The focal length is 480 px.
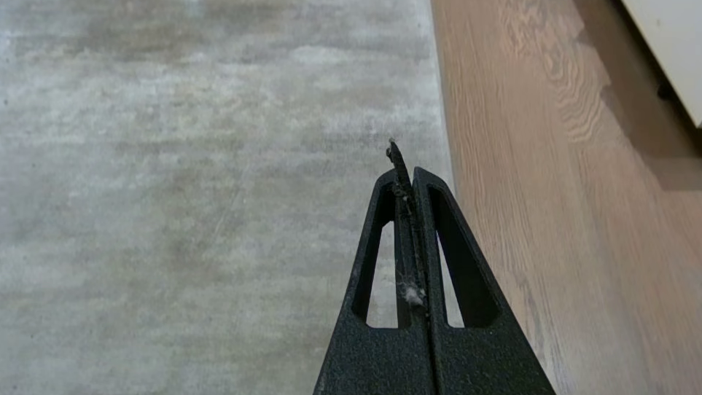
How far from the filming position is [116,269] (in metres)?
0.896

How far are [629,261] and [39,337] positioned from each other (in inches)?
41.66

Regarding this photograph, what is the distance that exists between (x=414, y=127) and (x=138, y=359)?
720mm

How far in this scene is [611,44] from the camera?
1.254 metres

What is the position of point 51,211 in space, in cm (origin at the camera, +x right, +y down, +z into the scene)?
(-61.1, 3.0, 98.6)

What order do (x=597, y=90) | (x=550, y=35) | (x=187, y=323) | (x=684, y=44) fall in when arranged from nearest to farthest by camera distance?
(x=187, y=323) → (x=684, y=44) → (x=597, y=90) → (x=550, y=35)

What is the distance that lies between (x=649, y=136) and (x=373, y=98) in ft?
2.092

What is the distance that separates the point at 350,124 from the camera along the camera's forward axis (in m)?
1.098

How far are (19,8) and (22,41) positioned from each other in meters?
0.189

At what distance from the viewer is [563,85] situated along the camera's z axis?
115.9 cm

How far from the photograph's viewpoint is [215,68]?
1247 millimetres

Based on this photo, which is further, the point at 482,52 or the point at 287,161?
the point at 482,52

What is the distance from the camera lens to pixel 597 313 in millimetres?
793

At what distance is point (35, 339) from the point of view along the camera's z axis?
2.703 ft

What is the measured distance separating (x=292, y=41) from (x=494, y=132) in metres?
0.606

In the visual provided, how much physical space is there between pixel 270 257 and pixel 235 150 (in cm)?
29.8

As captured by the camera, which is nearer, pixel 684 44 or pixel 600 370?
pixel 600 370

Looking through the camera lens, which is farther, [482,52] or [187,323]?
[482,52]

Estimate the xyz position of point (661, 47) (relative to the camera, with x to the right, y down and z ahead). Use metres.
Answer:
(0.681, -0.330, 1.012)

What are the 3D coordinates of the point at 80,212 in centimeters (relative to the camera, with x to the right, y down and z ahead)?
(-54.9, 3.1, 98.0)

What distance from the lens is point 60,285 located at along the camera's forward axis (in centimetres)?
88.3

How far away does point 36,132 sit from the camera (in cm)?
112.9

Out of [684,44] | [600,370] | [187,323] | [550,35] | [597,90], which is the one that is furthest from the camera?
[550,35]
